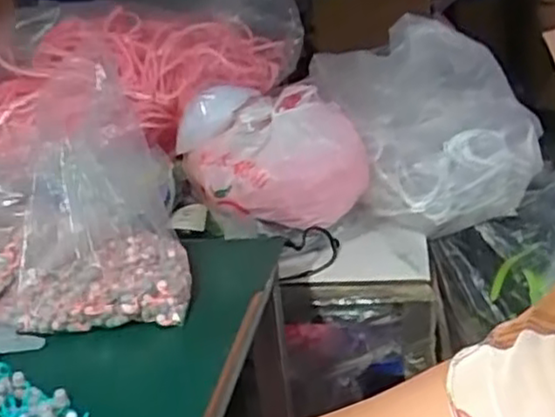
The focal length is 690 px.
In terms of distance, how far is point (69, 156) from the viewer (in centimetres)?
74.1

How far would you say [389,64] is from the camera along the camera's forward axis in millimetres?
1040

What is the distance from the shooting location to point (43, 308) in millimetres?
693

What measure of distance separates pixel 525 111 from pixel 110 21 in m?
0.69

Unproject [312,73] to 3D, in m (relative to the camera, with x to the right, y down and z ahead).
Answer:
(0.057, -0.217, 1.110)

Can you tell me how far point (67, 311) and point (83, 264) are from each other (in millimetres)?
60

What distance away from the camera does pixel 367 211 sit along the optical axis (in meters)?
1.03

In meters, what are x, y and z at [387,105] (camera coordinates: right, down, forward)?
(0.167, -0.158, 1.059)

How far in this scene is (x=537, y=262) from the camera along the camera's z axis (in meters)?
0.94

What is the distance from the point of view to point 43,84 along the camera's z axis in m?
0.95

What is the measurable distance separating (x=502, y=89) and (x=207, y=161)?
1.688 feet

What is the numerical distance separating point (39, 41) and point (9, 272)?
439 mm

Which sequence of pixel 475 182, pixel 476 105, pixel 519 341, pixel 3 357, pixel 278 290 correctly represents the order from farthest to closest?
1. pixel 476 105
2. pixel 475 182
3. pixel 278 290
4. pixel 3 357
5. pixel 519 341

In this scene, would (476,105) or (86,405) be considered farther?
(476,105)

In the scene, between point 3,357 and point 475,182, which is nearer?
point 3,357

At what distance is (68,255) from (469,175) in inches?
22.26

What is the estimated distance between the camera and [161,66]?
1002mm

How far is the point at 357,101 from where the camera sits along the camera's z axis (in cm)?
104.2

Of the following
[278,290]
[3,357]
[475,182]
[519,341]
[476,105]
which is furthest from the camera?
[476,105]

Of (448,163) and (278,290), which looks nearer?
(278,290)

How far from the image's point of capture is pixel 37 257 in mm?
742

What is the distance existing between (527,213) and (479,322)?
0.17 metres

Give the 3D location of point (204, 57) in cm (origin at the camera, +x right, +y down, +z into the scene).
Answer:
(-11.0, -22.8, 103.7)
